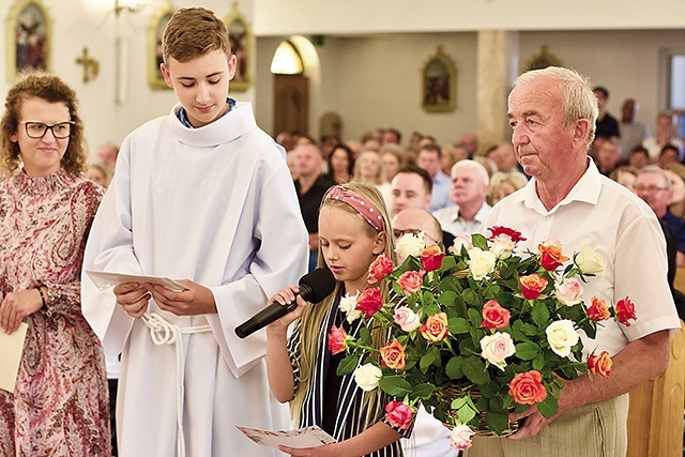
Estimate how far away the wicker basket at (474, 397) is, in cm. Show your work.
Endpoints: (439, 398), (524, 420)
Actual span ≈ 20.1 cm
Span in pixels = sqrt((524 - 439)^2 + (420 - 398)^2) = 88 px
Focal length ≈ 1160 px
Distance from the camera = focal length * actual span / span in pixels = 1160 * 20.1 / 88 = 265.0 cm
